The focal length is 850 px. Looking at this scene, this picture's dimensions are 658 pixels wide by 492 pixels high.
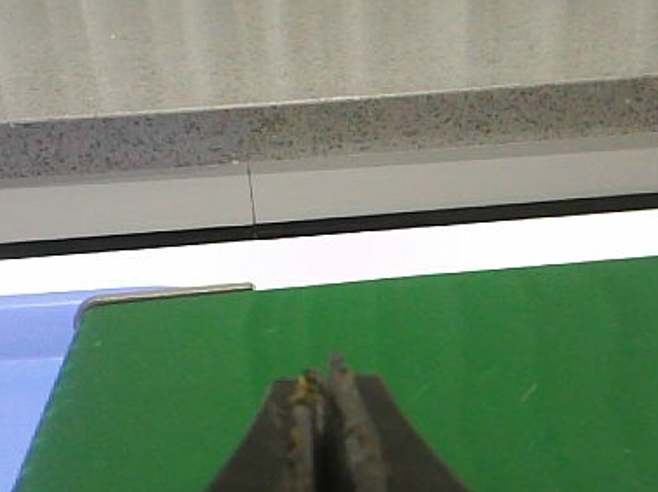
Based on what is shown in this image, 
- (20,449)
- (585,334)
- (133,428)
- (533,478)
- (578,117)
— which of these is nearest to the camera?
(533,478)

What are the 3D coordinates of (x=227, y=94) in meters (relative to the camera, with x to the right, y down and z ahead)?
(-0.066, -0.098, 0.552)

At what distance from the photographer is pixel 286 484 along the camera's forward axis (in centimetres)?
8.7

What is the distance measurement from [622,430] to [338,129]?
1.000ft

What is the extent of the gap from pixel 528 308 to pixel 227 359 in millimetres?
125

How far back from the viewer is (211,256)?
55.3cm

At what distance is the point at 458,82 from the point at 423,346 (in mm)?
261

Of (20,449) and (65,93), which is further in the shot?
(65,93)

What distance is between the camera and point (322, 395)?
0.382ft

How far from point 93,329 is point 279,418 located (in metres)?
0.270

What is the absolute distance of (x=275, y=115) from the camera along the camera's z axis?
21.00 inches

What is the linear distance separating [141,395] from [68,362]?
0.041m

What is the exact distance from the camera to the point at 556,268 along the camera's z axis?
0.380 metres

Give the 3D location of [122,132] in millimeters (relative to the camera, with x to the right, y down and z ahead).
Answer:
(-129, -71, 534)

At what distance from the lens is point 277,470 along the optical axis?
0.092 meters

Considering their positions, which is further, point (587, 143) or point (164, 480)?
point (587, 143)

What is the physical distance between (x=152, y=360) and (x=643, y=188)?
15.14 inches

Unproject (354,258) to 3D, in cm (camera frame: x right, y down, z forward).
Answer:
(1.6, 0.8, 53.4)

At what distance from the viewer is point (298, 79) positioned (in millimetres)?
573

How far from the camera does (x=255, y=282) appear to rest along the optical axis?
518mm

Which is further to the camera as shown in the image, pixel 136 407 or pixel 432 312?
pixel 432 312

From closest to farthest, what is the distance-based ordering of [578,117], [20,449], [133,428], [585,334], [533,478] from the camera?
[533,478] → [133,428] → [585,334] → [20,449] → [578,117]

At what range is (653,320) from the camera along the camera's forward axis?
1.115 ft
